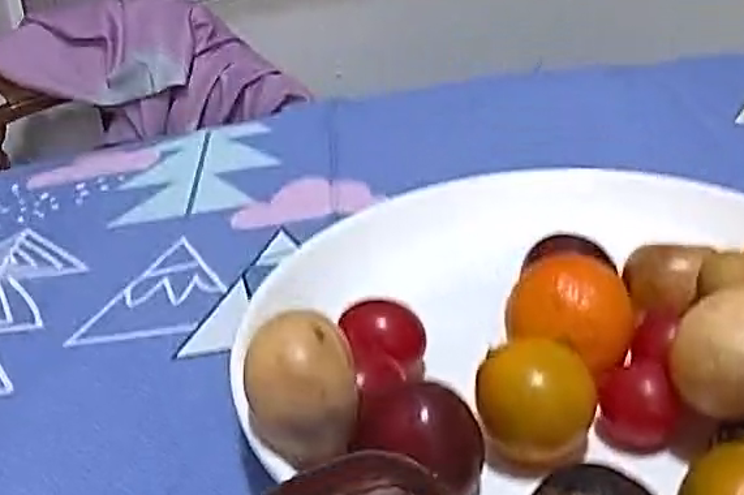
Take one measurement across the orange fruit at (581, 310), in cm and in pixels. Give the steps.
Actual size ~ 4.3 cm
Edge pixels: (516, 283), (633, 332)
Size in the image = sqrt((633 - 516)**2 + (332 - 283)**2) = 127 px
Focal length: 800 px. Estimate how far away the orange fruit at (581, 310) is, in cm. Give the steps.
Distance = focal length * actual size / size in the image = 800 * 4.3 / 127 = 27.1 cm
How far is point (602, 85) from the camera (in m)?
0.549
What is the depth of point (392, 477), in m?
0.119
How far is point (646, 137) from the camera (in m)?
0.474
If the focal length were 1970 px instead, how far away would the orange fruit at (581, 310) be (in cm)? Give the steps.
Distance = focal length * actual size / size in the image = 1970 * 4.3 / 127 = 66.7 cm
